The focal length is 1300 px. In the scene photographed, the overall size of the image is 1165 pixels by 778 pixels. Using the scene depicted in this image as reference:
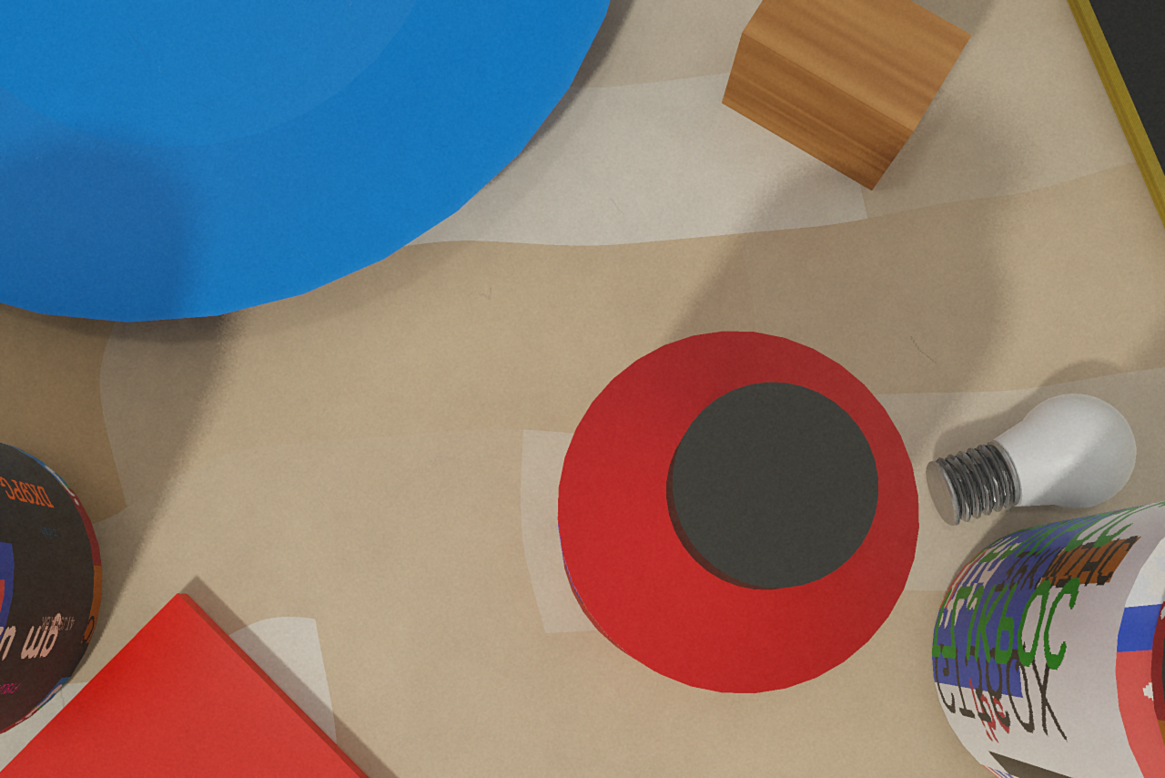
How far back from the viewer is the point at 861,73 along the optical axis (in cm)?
30.4

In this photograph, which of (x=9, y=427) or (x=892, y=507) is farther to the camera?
(x=9, y=427)

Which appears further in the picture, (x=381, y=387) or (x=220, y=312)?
(x=381, y=387)

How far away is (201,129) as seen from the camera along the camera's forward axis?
0.341 metres

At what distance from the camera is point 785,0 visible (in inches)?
12.07

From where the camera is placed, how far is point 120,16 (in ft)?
1.134

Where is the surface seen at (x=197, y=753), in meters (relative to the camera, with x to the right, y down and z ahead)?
(-0.092, 0.087, 0.309)

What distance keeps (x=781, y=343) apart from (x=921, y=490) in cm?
11.4

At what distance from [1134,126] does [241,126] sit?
23.3 centimetres

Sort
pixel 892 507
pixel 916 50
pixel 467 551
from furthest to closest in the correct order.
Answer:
pixel 467 551 → pixel 916 50 → pixel 892 507

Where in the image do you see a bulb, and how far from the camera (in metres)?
(1039, 462), 0.307 metres

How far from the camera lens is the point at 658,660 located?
0.224m

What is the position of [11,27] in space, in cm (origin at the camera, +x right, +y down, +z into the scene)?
(-15.1, -9.6, 34.5)

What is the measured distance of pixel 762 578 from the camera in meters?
0.187

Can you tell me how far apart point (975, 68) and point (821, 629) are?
0.638 ft

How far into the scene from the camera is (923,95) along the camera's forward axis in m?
0.303

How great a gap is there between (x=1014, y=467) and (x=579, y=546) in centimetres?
13.3

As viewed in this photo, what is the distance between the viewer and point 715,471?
0.189m
